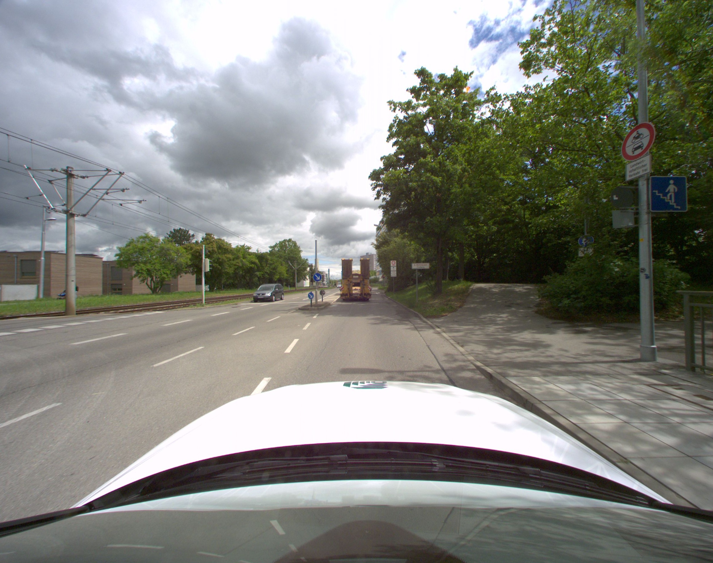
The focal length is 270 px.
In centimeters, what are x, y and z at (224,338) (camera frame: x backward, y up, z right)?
(-760, -164, -390)

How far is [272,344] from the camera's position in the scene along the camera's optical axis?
21.8 ft

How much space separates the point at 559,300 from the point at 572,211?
117 inches

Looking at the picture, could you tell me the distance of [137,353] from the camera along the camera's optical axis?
6.02m

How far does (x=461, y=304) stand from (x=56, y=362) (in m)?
13.5

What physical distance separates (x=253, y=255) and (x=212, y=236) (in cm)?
1527

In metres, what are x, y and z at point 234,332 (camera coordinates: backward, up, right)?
(-8.58, -1.66, -4.07)

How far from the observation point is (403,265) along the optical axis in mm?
32975

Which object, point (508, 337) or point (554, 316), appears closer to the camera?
point (508, 337)

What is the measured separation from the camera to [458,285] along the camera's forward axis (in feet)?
58.9

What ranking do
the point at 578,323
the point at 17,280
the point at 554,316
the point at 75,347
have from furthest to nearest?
the point at 17,280
the point at 554,316
the point at 578,323
the point at 75,347

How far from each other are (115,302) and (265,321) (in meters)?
18.2

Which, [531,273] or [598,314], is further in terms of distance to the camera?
[531,273]

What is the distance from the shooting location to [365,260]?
21.3m

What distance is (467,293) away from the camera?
592 inches

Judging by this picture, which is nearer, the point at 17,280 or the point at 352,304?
the point at 352,304

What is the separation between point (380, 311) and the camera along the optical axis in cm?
1383

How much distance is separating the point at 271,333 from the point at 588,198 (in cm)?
1065

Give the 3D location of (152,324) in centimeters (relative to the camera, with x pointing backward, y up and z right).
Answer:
(-1052, -173, -825)

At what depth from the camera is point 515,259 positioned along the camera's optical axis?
2706 centimetres

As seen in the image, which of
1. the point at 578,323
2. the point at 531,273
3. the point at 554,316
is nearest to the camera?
the point at 578,323

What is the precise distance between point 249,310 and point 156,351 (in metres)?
9.10

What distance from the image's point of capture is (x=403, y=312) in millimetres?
13533
